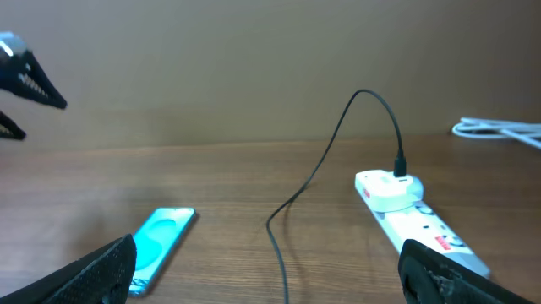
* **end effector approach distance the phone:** 0.22 m
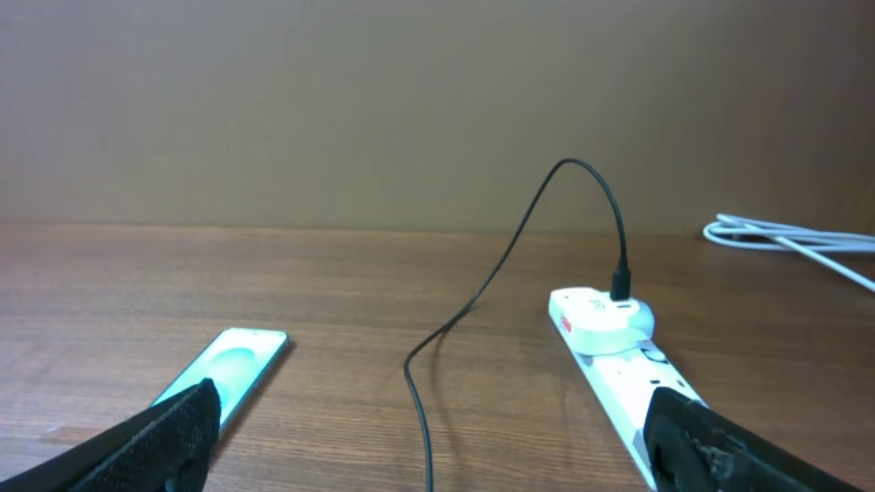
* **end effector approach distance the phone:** 0.23 m
